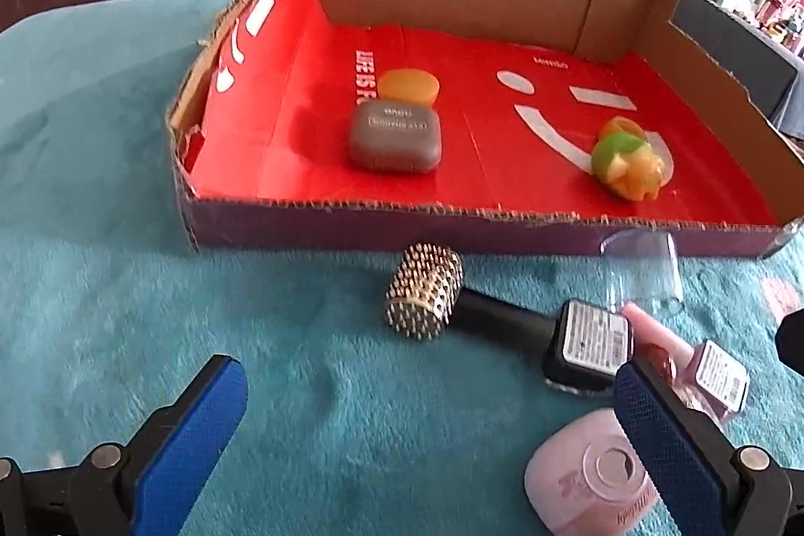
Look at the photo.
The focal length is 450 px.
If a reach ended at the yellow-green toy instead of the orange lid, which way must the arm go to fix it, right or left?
left

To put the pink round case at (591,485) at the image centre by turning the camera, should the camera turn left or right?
right

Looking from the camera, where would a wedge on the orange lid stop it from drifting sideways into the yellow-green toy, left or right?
right

